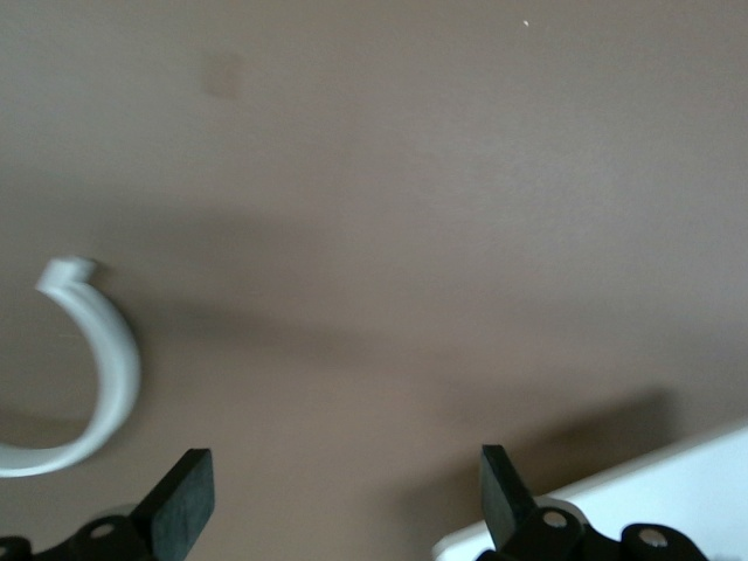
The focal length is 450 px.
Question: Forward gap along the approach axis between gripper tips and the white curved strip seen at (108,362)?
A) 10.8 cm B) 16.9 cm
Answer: B) 16.9 cm

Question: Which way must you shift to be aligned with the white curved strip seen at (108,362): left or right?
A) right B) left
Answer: B) left

